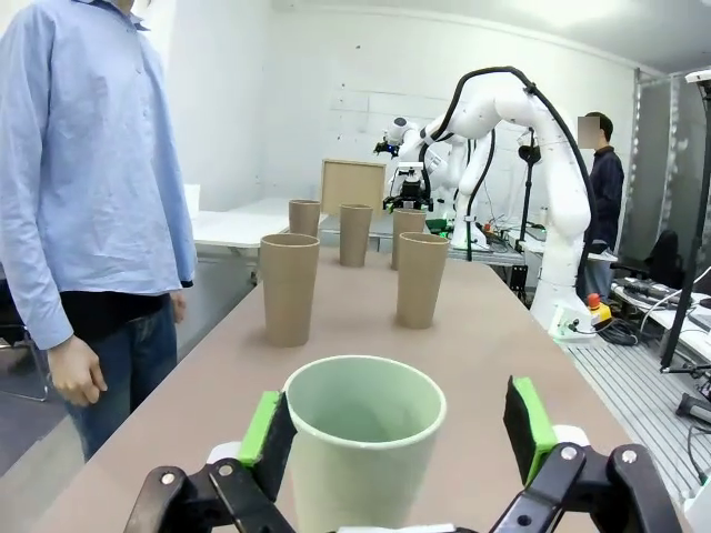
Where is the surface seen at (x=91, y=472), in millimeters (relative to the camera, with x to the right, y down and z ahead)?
(-251, 188, 290)

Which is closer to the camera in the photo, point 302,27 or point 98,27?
point 98,27

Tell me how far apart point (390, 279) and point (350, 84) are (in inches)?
124.89

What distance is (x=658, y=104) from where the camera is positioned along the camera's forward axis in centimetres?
313.3

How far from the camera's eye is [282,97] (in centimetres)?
358.6

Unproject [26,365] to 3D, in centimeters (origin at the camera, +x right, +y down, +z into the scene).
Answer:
(-193.6, 53.8, 174.9)

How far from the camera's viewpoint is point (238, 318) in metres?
0.68

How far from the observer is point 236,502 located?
8.5cm

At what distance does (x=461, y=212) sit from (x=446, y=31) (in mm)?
2388

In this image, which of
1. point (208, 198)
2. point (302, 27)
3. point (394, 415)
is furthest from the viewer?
point (302, 27)

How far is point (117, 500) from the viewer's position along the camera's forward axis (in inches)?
10.55

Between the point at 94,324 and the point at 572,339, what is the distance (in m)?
1.15

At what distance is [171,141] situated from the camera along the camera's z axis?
72.7 cm

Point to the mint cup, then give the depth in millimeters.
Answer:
(364, 445), 168 millimeters

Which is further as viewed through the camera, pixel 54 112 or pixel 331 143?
pixel 331 143

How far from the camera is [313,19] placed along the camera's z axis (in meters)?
3.35

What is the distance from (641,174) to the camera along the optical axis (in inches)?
137.16

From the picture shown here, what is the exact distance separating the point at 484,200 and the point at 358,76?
1.69 m
